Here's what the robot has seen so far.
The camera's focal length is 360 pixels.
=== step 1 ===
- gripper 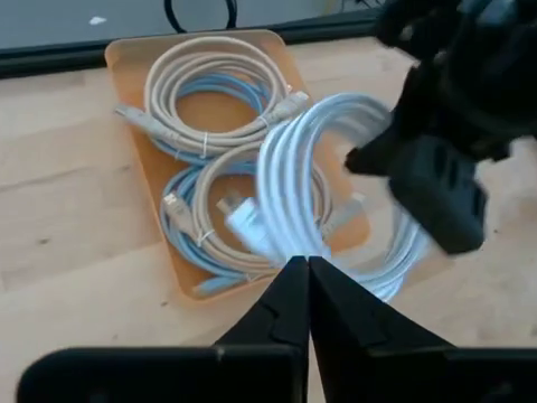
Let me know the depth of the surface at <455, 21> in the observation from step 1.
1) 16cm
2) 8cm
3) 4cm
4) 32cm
1)
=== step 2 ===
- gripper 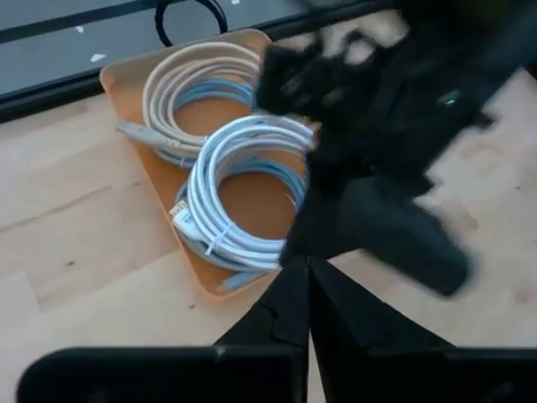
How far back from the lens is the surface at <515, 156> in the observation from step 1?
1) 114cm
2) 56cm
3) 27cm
2)
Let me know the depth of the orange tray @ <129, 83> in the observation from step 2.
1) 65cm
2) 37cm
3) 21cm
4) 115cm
2)
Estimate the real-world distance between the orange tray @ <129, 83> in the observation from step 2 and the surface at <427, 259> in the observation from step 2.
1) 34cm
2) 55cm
1)
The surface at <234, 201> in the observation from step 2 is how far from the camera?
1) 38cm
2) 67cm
1)
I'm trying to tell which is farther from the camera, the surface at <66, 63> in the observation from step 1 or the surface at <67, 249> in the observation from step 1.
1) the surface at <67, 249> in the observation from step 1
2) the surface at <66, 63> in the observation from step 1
2)
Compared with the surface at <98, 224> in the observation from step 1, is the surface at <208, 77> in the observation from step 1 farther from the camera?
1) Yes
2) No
1)
